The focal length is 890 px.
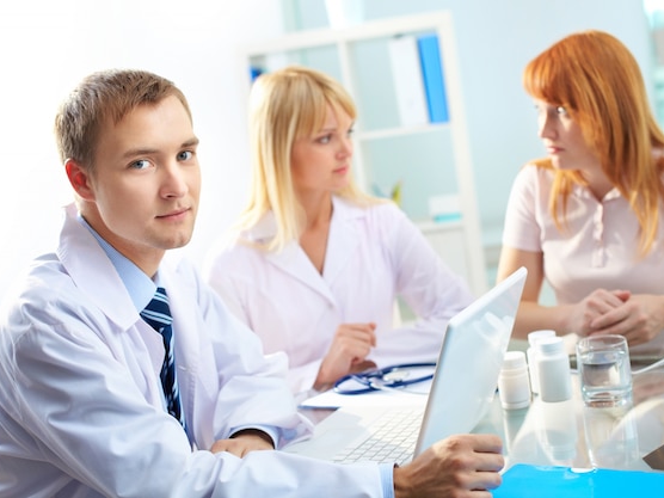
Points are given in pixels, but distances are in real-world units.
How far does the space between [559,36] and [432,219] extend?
1.38 metres

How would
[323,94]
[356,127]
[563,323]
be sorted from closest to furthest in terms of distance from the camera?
1. [563,323]
2. [323,94]
3. [356,127]

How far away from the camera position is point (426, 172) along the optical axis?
5023 millimetres

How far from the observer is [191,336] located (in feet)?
5.78

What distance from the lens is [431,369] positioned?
6.73ft

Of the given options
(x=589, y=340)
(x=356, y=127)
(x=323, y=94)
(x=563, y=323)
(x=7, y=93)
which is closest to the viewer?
(x=589, y=340)

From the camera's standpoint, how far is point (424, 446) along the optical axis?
130 cm

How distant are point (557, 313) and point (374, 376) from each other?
51 centimetres

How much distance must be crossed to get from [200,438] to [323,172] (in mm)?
1005

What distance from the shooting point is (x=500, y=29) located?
4.79 meters

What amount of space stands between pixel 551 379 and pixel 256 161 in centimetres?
124

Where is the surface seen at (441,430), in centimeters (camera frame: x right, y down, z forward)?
(17, 28, 135)

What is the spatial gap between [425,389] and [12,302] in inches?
35.1

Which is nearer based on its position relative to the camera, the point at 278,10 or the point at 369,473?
the point at 369,473

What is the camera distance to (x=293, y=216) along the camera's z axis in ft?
8.41

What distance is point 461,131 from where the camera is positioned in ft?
13.1

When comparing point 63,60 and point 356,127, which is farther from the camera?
point 356,127

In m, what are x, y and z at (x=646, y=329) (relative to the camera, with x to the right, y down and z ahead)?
(0.71, 0.18, 1.99)

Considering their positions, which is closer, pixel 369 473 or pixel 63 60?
pixel 369 473

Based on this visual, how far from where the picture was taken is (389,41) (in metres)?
3.99

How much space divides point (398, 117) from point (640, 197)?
2.77 meters

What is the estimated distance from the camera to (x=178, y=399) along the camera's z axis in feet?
5.59

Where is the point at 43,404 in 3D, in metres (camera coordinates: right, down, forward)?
(-0.44, 0.24, 1.35)
